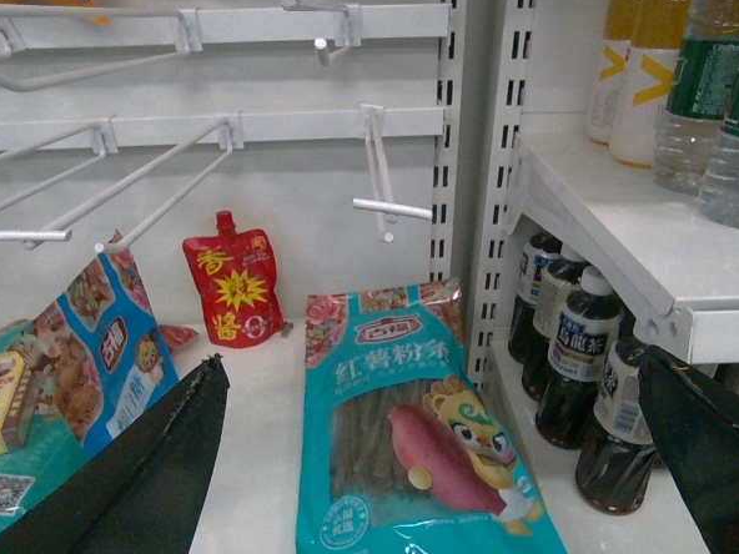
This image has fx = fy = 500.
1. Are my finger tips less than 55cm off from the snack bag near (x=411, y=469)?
yep
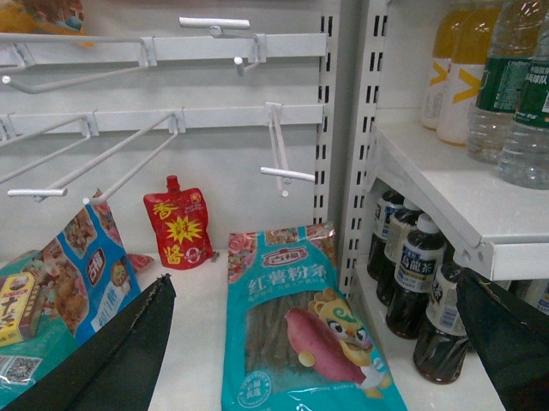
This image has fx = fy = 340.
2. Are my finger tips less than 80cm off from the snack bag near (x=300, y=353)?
yep
